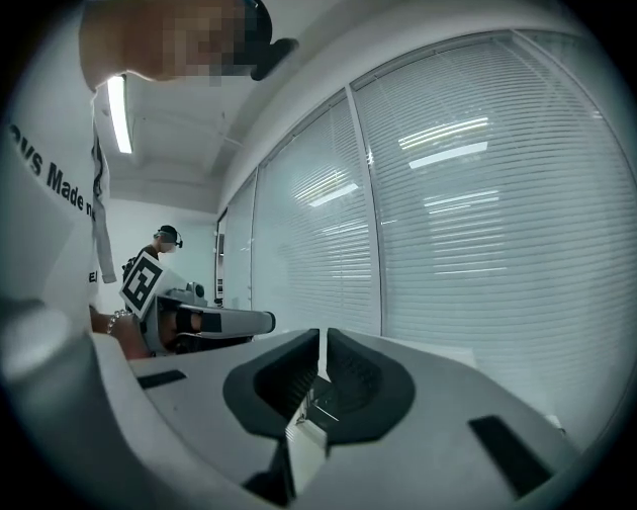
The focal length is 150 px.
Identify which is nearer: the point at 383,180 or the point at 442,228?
the point at 442,228

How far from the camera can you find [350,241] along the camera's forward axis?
0.575 meters

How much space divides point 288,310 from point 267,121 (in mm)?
1822

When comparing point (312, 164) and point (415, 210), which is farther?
point (312, 164)

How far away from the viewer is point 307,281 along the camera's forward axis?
0.733 metres

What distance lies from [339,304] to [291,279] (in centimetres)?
32.8

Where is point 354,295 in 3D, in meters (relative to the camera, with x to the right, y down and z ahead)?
(0.133, 0.152, 0.548)

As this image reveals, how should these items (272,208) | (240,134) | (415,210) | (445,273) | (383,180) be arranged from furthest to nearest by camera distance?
(240,134), (272,208), (383,180), (415,210), (445,273)

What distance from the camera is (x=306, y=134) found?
33.09 inches

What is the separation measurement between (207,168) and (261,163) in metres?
1.898

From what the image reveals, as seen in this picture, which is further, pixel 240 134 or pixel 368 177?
pixel 240 134

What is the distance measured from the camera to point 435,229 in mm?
371

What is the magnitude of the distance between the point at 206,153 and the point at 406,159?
292.6cm

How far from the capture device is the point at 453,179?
0.326 meters

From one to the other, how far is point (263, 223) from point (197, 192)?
2.295 metres

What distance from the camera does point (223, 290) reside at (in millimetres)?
1874

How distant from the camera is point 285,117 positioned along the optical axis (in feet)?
3.309

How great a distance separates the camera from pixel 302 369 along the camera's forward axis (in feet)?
0.263

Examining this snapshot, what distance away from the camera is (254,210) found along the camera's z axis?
49.59 inches

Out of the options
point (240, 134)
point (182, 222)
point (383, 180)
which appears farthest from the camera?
point (182, 222)

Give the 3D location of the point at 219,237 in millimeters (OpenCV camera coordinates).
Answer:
(-1707, -301, 2388)

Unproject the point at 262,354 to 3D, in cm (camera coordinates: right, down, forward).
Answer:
(-2.7, 4.8, 6.4)

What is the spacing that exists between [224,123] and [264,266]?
83.62 inches
